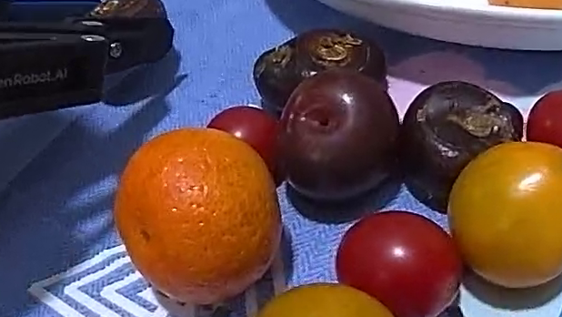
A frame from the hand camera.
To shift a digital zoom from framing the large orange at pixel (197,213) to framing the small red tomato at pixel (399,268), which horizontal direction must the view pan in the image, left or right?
Right.
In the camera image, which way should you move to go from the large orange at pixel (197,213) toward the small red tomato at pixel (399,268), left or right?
Right.
